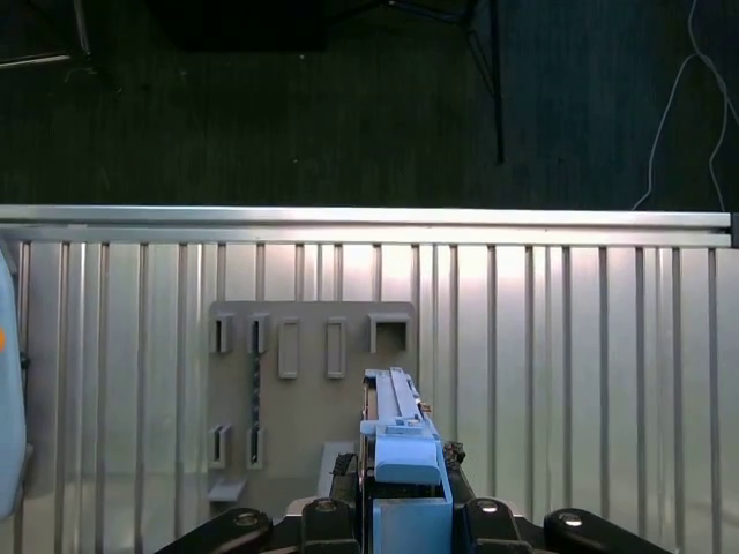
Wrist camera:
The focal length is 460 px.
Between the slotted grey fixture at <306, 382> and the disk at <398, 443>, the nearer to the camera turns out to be the disk.
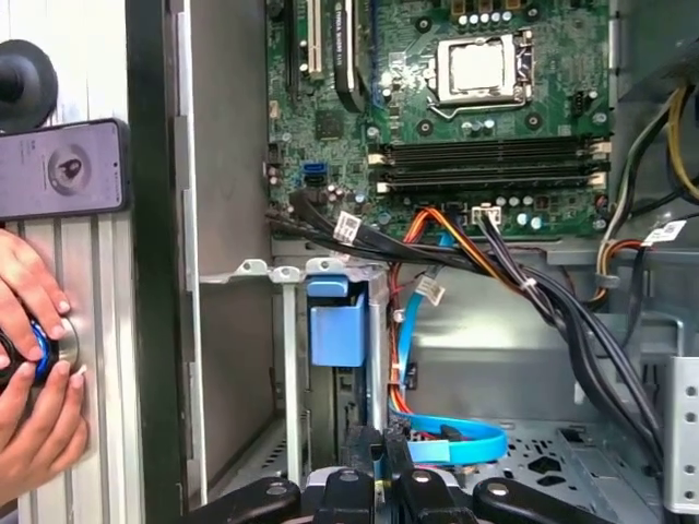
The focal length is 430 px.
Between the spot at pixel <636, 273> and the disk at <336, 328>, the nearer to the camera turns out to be the disk at <336, 328>.
